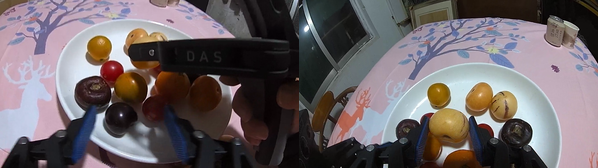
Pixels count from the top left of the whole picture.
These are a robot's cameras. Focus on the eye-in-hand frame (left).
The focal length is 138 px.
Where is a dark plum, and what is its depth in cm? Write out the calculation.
Pixel: (121, 118)
Endpoints: (108, 107), (129, 127)
Size in the image = sqrt((129 - 108)^2 + (127 - 107)^2) = 29 px
Physical size: about 2.8 cm
Depth = focal length * physical size / size in the image = 138 * 2.8 / 29 = 13.3 cm
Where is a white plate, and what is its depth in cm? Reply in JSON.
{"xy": [69, 69], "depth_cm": 16.7}
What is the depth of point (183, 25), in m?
0.384
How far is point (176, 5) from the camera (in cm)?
49.9
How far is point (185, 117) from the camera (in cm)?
16.1
